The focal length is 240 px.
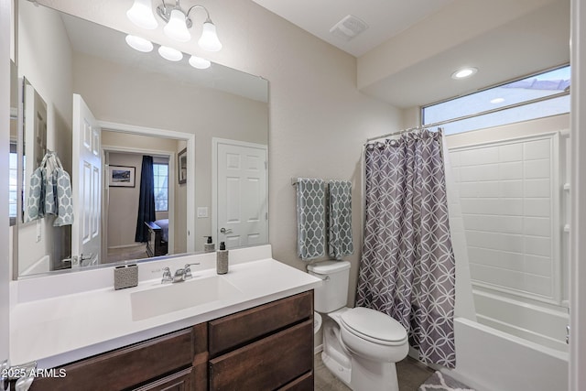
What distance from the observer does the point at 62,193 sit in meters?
1.07

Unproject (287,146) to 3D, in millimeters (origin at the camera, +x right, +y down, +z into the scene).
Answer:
(-44, -366, 1803)

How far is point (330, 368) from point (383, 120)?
2.27 m

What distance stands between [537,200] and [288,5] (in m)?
2.37

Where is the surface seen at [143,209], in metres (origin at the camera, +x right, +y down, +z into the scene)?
(-0.82, 0.07, 1.33)

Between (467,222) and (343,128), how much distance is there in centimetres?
146

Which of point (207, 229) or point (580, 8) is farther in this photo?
point (207, 229)

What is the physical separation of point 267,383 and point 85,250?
1026 mm

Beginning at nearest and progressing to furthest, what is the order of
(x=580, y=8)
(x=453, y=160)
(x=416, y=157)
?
(x=580, y=8) < (x=416, y=157) < (x=453, y=160)

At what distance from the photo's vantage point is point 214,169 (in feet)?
5.05

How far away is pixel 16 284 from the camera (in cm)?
95

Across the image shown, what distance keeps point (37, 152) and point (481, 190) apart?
3.02m

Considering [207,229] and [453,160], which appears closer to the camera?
[207,229]

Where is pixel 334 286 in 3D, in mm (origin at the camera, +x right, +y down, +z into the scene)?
(316, 689, 1851)

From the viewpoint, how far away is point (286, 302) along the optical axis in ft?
3.67

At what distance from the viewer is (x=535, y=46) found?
160 cm

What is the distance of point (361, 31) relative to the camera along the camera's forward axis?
1.91m

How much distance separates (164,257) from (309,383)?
0.98 metres

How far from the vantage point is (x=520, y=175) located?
199 centimetres

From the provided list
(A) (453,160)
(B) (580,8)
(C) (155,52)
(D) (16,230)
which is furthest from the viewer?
(A) (453,160)

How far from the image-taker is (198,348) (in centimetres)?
89

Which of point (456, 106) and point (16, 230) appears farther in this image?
point (456, 106)

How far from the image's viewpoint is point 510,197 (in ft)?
6.71
